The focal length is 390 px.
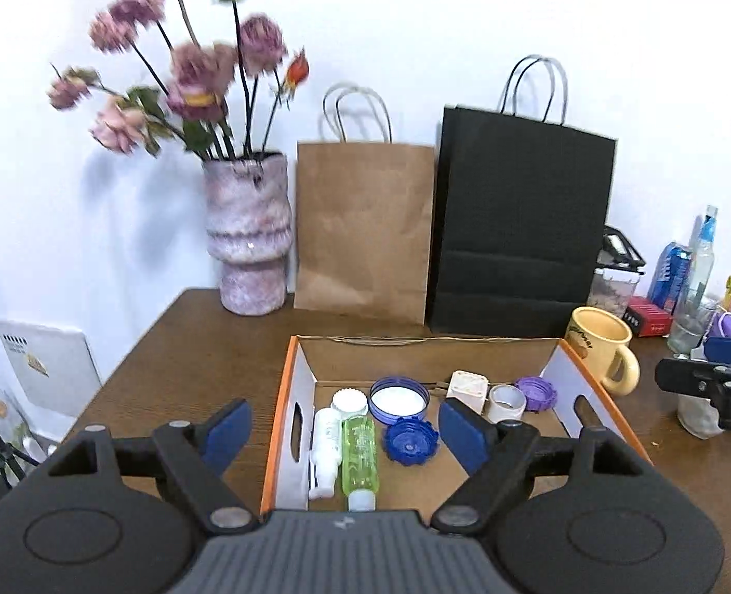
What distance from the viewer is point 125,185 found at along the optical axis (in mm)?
607

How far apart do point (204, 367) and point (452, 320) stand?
0.359 meters

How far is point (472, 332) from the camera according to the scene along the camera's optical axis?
581 millimetres

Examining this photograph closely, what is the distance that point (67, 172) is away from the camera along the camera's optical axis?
23.15 inches

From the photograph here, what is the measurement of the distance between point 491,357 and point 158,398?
0.401 meters

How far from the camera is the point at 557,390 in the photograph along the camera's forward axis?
0.426 metres

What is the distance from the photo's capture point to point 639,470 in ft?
0.223

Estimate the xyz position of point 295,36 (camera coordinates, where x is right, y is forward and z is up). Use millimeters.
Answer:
(-103, 495, 405)

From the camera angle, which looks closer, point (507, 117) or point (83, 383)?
point (507, 117)

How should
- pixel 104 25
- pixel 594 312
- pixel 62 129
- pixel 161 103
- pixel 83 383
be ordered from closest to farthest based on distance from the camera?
pixel 104 25 → pixel 161 103 → pixel 594 312 → pixel 62 129 → pixel 83 383

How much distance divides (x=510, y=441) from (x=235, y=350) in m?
0.470

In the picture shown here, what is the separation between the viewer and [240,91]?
21.07 inches

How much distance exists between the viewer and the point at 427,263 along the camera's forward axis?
0.569 metres

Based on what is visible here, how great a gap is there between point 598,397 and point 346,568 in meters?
0.402

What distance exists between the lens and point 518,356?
44.8 cm

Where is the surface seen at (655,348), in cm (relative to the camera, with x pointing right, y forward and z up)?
(52.8, 55.5, -8.7)

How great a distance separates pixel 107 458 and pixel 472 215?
1.664ft

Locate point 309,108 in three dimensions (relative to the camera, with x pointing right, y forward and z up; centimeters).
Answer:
(-8.3, 55.1, 29.3)

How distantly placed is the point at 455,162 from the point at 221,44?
325mm

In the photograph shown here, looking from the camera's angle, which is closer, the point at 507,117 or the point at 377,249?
the point at 507,117

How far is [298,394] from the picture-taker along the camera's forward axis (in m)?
0.369

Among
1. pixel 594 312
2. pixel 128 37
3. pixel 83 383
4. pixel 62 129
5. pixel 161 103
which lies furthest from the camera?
pixel 83 383

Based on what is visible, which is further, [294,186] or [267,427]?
[294,186]
